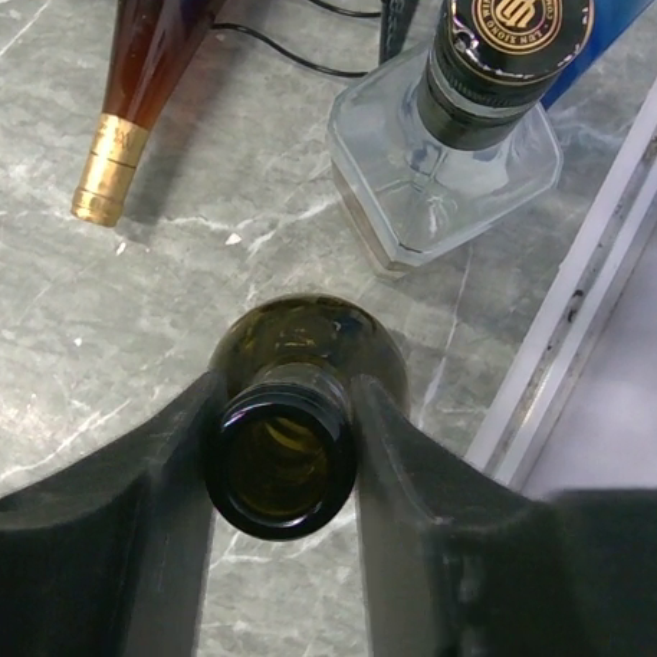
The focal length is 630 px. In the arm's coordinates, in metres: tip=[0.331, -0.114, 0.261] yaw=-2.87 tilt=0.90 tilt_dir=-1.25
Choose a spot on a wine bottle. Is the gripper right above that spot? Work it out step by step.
Wine bottle: pixel (279, 456)
Spot straight below the gripper: (286, 387)
Offset right in the picture ≈ 0.001 m
Offset up in the picture ≈ -0.012 m
Picture right, in the arm's axes = (cos(yaw), sin(yaw)) = (cos(-2.87), sin(-2.87)) = (-0.963, -0.268)
Picture up, in the arm's axes = (-sin(yaw), cos(yaw)) = (0.268, -0.963)
Move = offset right × picture right + offset up × picture up = 0.001 × (-0.963, -0.268) + (-0.012) × (0.268, -0.963) = (-0.004, 0.011) m
Target = tip + move = (0.331, -0.114) + (-0.004, 0.011) = (0.327, -0.103) m
Distance to move = √((-0.004)² + 0.011²) = 0.012 m
Lined up (within 0.02 m)? 0.012 < 0.02, so yes
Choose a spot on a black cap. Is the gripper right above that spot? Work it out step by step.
Black cap: pixel (516, 17)
Spot straight below the gripper: (286, 387)
Offset right in the picture ≈ 0.048 m
Offset up in the picture ≈ 0.075 m
Picture right, in the arm's axes = (cos(yaw), sin(yaw)) = (cos(-2.87), sin(-2.87)) = (-0.963, -0.268)
Picture up, in the arm's axes = (-sin(yaw), cos(yaw)) = (0.268, -0.963)
Move = offset right × picture right + offset up × picture up = 0.048 × (-0.963, -0.268) + 0.075 × (0.268, -0.963) = (-0.026, -0.085) m
Target = tip + move = (0.331, -0.114) + (-0.026, -0.085) = (0.305, -0.199) m
Distance to move = √((-0.026)² + (-0.085)²) = 0.089 m
Lined up (within 0.02 m)? 0.089 ≥ 0.02, so no
